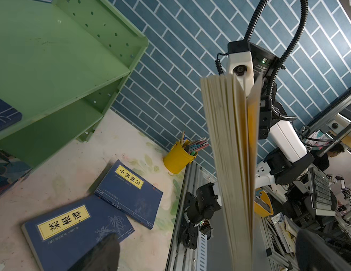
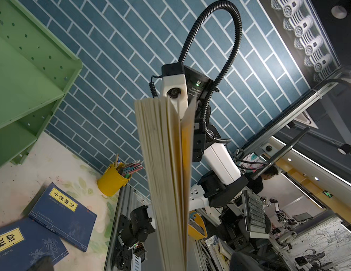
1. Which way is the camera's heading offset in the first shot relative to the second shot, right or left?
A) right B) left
B)
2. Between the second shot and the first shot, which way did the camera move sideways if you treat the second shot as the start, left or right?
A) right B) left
B)
